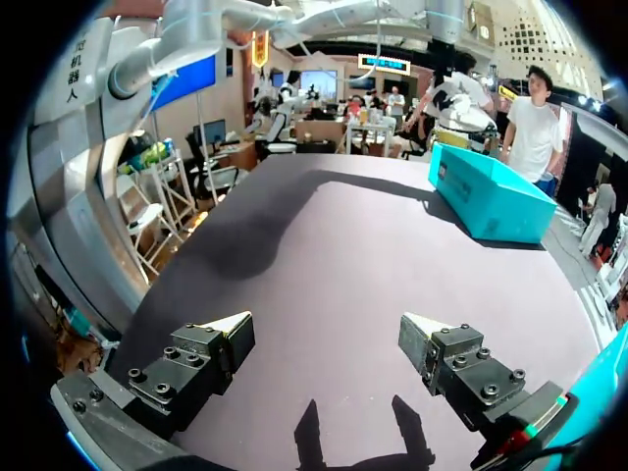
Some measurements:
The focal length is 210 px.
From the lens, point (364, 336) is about 0.232 m away.
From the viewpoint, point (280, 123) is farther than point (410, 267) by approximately 2.485 m.
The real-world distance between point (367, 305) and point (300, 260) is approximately 0.133 m.
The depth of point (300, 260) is 0.338 m.
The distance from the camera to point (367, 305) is 0.268 m.
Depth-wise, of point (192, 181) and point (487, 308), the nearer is point (487, 308).
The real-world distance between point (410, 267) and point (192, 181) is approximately 2.183 m.
